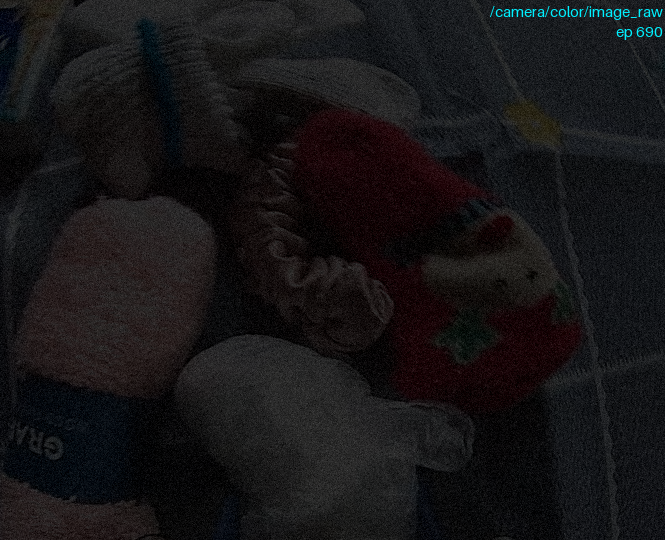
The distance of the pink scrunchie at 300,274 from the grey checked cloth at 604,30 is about 23.8 cm.
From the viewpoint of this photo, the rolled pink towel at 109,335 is 9.5 cm away.
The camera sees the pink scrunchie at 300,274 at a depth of 11.2 cm.
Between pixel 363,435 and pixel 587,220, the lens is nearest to pixel 363,435.
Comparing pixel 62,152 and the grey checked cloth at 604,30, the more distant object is the grey checked cloth at 604,30.
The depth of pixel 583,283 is 15.9 cm.
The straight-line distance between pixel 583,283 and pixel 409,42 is 12.1 cm.
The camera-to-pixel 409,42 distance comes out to 18.2 cm.
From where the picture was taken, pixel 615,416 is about 14.4 cm away.
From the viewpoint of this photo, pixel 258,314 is 14.1 cm away.
